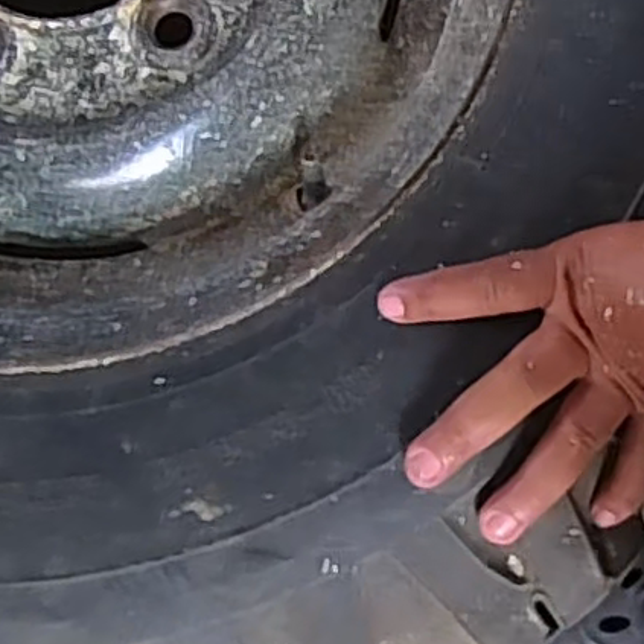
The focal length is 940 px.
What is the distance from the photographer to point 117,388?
39.3cm

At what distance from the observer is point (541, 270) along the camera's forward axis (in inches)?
13.57

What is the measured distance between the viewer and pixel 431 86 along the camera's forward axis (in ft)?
1.372

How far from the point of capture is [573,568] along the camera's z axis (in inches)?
14.53

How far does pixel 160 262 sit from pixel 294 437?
0.427ft

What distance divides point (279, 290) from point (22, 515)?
13.0cm

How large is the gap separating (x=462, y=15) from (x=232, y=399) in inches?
7.96

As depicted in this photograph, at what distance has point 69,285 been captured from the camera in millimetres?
457

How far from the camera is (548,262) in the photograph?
34.4cm

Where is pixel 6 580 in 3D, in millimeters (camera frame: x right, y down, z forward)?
(-114, 92, 368)

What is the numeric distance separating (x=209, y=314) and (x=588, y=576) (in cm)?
18.4

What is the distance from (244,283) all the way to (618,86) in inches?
7.05

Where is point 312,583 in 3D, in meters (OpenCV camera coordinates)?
(-0.003, 0.095, 0.364)

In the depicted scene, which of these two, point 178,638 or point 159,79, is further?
point 159,79

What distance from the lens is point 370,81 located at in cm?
46.0

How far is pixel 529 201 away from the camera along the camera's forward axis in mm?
376

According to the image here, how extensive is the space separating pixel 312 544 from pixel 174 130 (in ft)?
0.627

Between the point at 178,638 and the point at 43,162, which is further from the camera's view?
the point at 43,162

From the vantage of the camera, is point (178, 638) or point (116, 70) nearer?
point (178, 638)

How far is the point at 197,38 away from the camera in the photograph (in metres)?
0.444

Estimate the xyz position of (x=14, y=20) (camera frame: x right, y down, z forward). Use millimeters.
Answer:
(-148, -146, 449)
